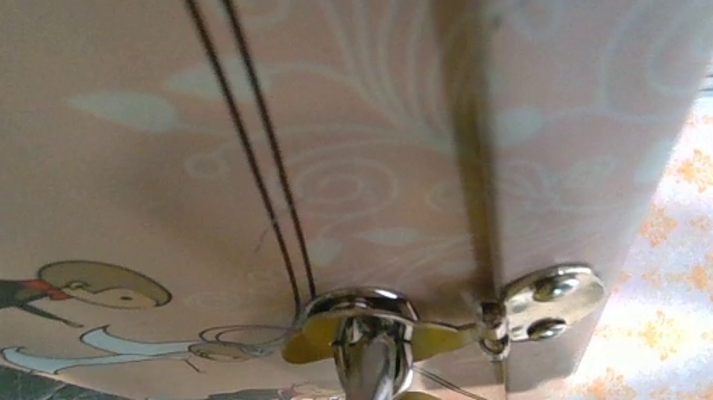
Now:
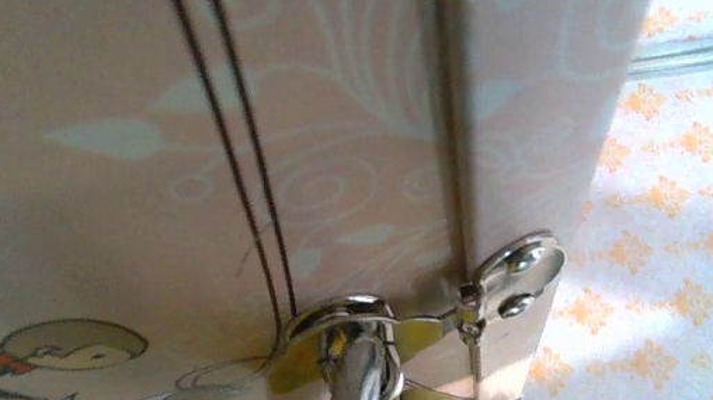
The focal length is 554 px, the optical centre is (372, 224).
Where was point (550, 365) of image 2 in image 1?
[612, 386]
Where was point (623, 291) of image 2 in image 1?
[700, 318]
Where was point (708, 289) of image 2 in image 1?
out of view
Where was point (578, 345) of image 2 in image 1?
[645, 370]
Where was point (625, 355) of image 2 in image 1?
[694, 386]
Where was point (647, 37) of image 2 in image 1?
out of view
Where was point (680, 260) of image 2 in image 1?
out of view
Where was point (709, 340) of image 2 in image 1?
out of view
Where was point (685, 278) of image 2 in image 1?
out of view
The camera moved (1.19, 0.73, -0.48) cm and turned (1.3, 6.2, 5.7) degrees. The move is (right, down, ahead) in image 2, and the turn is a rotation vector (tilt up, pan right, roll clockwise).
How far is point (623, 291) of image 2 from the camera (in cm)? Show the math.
Match in image 1: (700, 318)
Lens distortion: small
Without the rotation = (700, 318) rotated by (-1.3, -6.2, -5.7) degrees = (632, 297)
Shift in x = 632 - 623 = 9 px, too small to triangulate
Estimated depth ~ 70.3 cm
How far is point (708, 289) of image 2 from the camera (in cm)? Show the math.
Match in image 1: out of view, so can't triangulate
Estimated depth ~ 68.5 cm
